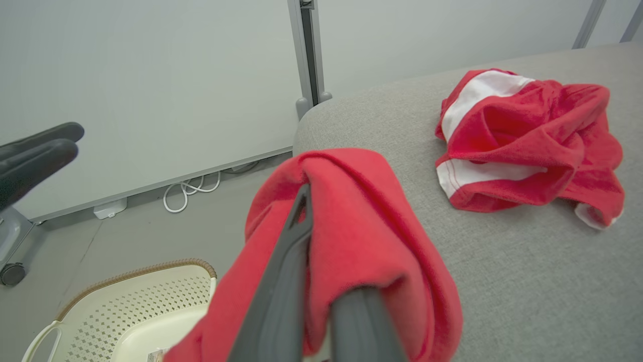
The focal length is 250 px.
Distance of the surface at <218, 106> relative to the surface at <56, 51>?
around 36.5 cm

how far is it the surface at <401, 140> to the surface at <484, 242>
around 16.0 cm

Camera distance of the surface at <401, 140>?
around 31.9 cm

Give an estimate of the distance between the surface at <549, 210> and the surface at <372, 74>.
around 68.0 cm

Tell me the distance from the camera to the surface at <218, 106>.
around 70.3 cm

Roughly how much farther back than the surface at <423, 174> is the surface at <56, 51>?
around 24.8 cm

